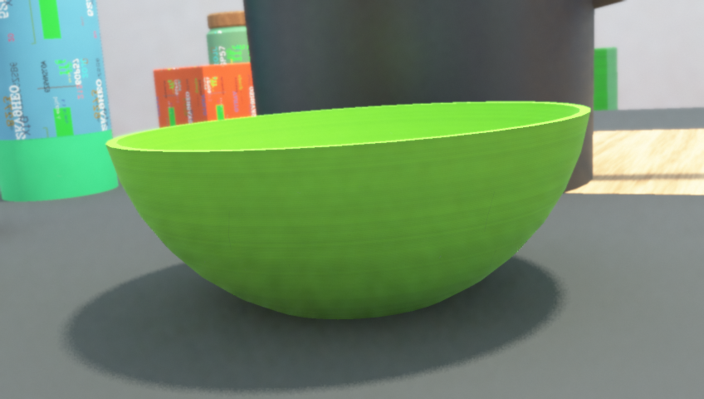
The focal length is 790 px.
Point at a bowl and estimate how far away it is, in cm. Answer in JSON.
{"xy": [353, 199], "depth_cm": 18.5}
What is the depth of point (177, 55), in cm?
319.5
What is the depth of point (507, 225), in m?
0.207
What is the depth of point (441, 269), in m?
0.207
